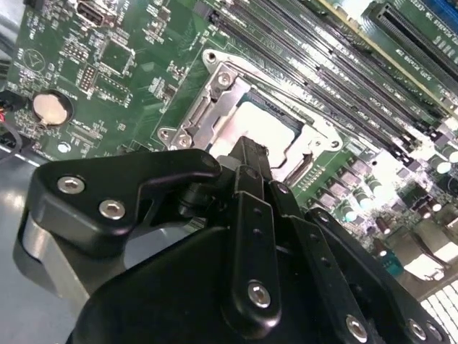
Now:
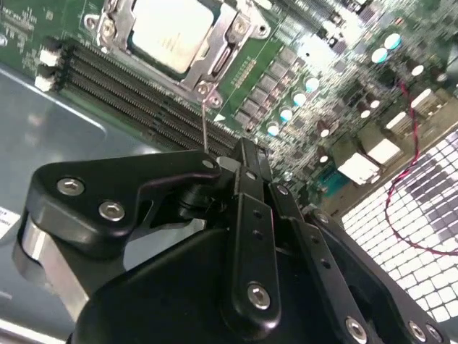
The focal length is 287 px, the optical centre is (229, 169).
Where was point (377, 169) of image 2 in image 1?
[441, 267]
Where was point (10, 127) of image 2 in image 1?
hidden
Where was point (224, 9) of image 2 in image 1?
[305, 128]
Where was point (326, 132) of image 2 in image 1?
[388, 230]
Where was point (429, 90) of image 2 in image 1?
out of view
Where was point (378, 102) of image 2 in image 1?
[439, 206]
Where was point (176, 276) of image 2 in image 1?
on the gripper
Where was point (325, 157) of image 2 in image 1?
[384, 252]
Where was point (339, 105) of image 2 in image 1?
[398, 204]
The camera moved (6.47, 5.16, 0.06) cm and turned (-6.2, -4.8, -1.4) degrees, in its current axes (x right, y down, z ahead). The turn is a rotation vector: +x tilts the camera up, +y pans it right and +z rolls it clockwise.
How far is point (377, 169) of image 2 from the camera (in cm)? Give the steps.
Same point in image 1: (441, 267)
Lens distortion: small
Without the rotation = (441, 267) rotated by (6.2, 4.8, 1.4) degrees = (471, 244)
Disparity in x = 471 - 377 = 94 px
Pixels from centre = 471 - 229 = 242 px
Depth = (focal length * move right - pixels from centre * move ahead) / disparity = (287 * 6.47 - 242 * 0.06) / 94 = (1856.89 - 14.52) / 94 = 1842.37 / 94 = 19.6 cm
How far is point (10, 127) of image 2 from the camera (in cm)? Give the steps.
Same point in image 1: hidden, so can't triangulate
Estimated depth ≈ 19.1 cm
